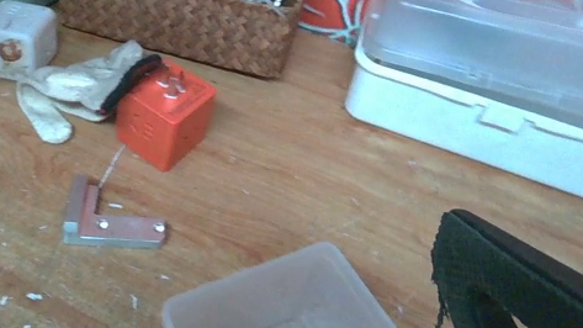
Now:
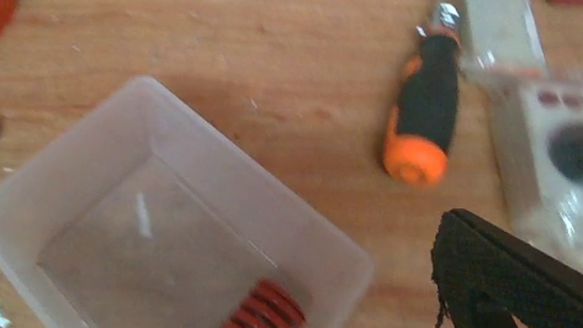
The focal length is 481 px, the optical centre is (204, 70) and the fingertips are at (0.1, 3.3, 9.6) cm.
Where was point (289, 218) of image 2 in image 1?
out of view
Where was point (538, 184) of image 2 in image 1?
out of view
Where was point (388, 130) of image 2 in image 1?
out of view
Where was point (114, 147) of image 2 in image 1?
[276, 296]
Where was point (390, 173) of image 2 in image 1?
out of view
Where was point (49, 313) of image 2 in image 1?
out of view
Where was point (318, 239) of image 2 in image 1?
out of view
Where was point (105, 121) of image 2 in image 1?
[282, 270]
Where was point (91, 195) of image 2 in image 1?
out of view
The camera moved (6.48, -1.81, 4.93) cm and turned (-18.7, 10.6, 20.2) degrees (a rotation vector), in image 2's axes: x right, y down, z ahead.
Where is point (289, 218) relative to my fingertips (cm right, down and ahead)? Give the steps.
Same point in image 1: out of view, so can't triangulate
Depth ≈ 22.3 cm
Right of the camera = (x - centre x) * depth / focal length = (289 - 204) * 22.3 / 481 = 3.9 cm
Down from the camera = (y - centre y) * depth / focal length = (218 - 70) * 22.3 / 481 = 6.9 cm
Offset = (right, down, depth) - fingertips = (3.9, 6.9, 22.3) - (0.1, 3.3, 9.6) = (3.8, 3.6, 12.7) cm
Between the fingers? no
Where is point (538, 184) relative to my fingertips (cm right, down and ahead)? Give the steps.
Same point in image 1: out of view, so can't triangulate
Depth ≈ 26.0 cm
Right of the camera ≈ 18.3 cm
Down from the camera ≈ 6.3 cm
Offset = (right, down, depth) - fingertips = (18.3, 6.3, 26.0) - (0.1, 3.3, 9.6) = (18.2, 3.0, 16.4) cm
Between the fingers? no
